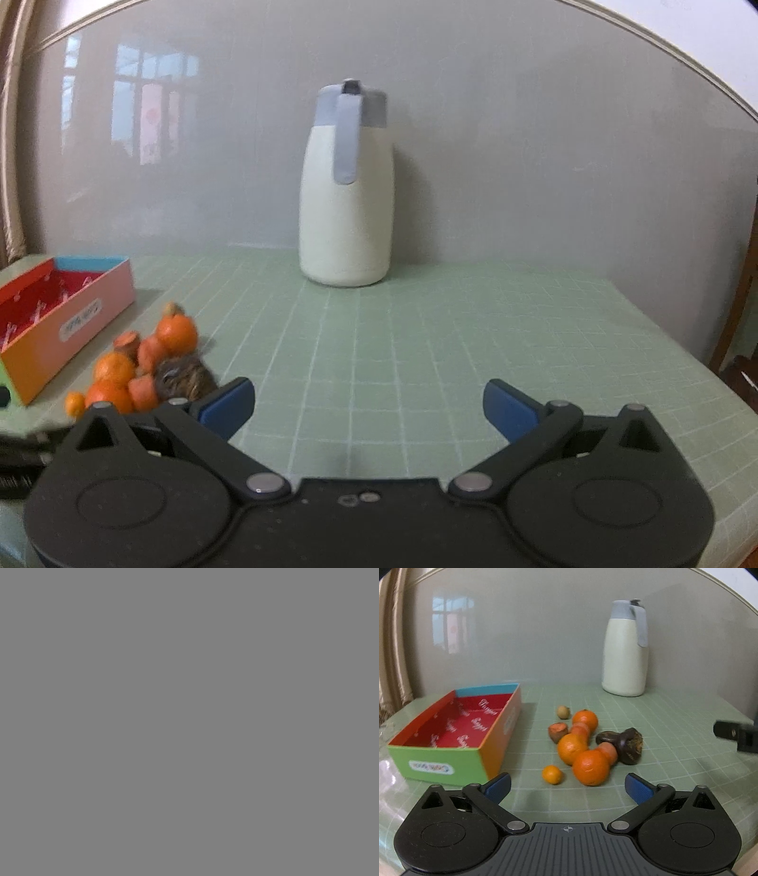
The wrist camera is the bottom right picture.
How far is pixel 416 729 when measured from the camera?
0.719 feet

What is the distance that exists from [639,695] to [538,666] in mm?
332

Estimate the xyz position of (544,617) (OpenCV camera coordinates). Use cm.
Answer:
(-7.5, -36.0, 47.0)

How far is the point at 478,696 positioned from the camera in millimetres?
366

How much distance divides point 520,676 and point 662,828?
1.940 ft

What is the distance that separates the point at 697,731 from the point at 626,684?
226 millimetres

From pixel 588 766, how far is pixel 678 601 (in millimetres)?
678

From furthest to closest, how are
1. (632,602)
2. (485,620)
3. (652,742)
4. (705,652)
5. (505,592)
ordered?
(705,652), (485,620), (505,592), (632,602), (652,742)

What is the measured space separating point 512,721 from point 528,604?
414 millimetres

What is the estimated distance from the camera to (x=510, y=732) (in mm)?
282

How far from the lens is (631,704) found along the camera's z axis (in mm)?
417

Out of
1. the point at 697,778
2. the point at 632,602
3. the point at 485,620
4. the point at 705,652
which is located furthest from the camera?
the point at 705,652

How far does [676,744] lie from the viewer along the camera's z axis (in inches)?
10.57

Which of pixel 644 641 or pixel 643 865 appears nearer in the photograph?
pixel 643 865

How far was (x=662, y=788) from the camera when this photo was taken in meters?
0.088

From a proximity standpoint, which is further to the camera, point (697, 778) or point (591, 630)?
point (591, 630)

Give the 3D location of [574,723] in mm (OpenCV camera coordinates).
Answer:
(10, -12, 271)

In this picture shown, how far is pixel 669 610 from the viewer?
17.32 inches

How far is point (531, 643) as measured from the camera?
51.0cm

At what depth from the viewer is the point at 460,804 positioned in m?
0.081

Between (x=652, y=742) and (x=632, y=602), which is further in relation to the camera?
(x=632, y=602)

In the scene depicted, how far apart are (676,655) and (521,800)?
0.672 meters

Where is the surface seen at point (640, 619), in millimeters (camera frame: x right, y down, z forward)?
(167, -262, 328)
